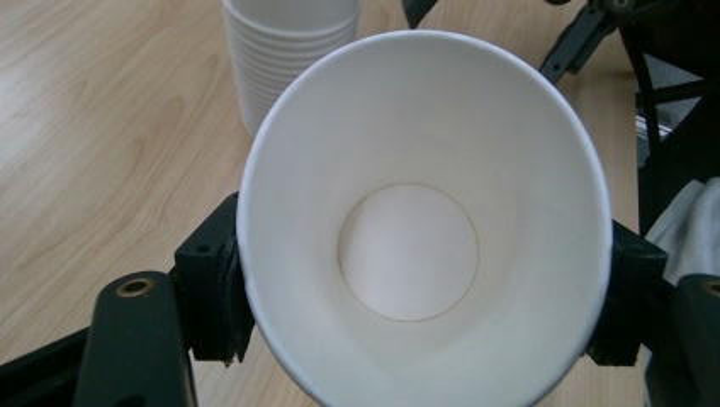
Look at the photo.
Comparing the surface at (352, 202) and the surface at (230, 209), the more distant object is the surface at (352, 202).
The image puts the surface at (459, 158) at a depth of 106 mm.
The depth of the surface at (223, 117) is 262 mm.
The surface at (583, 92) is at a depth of 336 mm.
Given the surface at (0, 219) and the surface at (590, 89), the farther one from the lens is the surface at (590, 89).
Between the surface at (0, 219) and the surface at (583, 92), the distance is 442 mm.
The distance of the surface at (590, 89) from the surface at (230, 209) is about 369 mm.
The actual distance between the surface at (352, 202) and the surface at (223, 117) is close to 175 mm.
